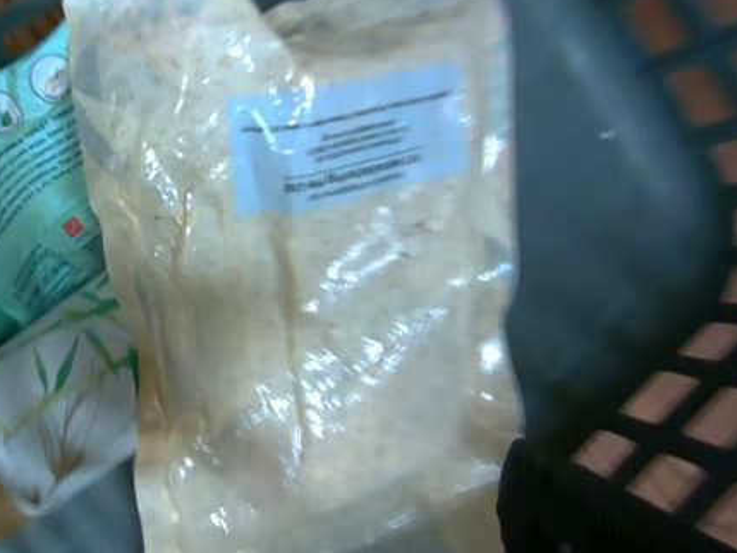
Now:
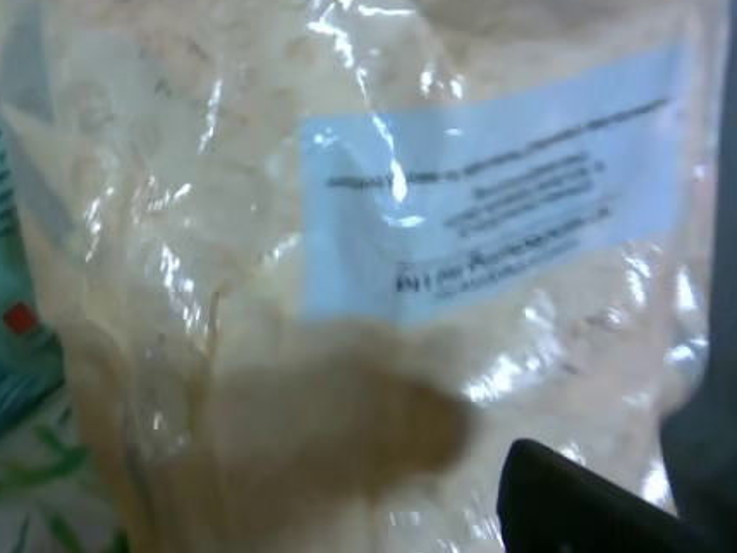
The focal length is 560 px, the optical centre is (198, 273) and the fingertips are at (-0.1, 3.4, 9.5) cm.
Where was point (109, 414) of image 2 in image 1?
[128, 267]
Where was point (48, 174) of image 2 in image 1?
[98, 127]
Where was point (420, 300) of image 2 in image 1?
[300, 199]
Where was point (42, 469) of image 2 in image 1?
[86, 311]
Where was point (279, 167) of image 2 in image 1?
[216, 121]
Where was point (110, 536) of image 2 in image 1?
[126, 350]
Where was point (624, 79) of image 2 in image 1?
[410, 80]
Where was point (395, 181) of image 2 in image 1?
[275, 133]
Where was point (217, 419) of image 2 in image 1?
[189, 270]
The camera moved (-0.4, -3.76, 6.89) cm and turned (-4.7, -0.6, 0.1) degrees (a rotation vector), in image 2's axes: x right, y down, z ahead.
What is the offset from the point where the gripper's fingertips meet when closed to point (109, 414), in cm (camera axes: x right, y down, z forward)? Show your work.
In image 1: (128, 267)
Lens distortion: small
Without the rotation = (128, 267) rotated by (4.7, 0.6, -0.1) degrees = (134, 221)
Disparity in y = 221 - 414 = -193 px
Pixels from centre = 221 - 273 = -52 px
Depth = (focal length * move down - pixels from centre * move ahead) / disparity = (560 * (-3.76) - (-52) * 6.89) / (-193) = (-2105.6 - (-358.28)) / (-193) = -1747.32 / (-193) = 9.1 cm
Right of the camera = (x - centre x) * depth / focal length = (109 - 198) * 9.1 / 560 = -1.4 cm
Down from the camera = (y - centre y) * depth / focal length = (414 - 273) * 9.1 / 560 = 2.3 cm
From the fingertips = (right, down, depth) - fingertips = (-1.4, 2.3, 9.1) - (-0.1, 3.4, 9.5) = (-1.3, -1.1, -0.4) cm
Between the fingers? maybe
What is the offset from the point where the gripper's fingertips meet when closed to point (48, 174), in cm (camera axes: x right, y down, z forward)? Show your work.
In image 1: (98, 127)
Lens distortion: small
Without the rotation = (98, 127) rotated by (4.7, 0.6, -0.1) degrees = (101, 77)
Disparity in y = 77 - 174 = -97 px
Pixels from centre = 77 - 273 = -196 px
Depth = (focal length * move down - pixels from centre * move ahead) / disparity = (560 * (-3.76) - (-196) * 6.89) / (-97) = (-2105.6 - (-1350.44)) / (-97) = -755.16 / (-97) = 7.8 cm
Right of the camera = (x - centre x) * depth / focal length = (48 - 198) * 7.8 / 560 = -2.1 cm
Down from the camera = (y - centre y) * depth / focal length = (174 - 273) * 7.8 / 560 = -1.4 cm
From the fingertips = (right, down, depth) - fingertips = (-2.1, -1.4, 7.8) - (-0.1, 3.4, 9.5) = (-2.0, -4.8, -1.7) cm
Between the fingers? no
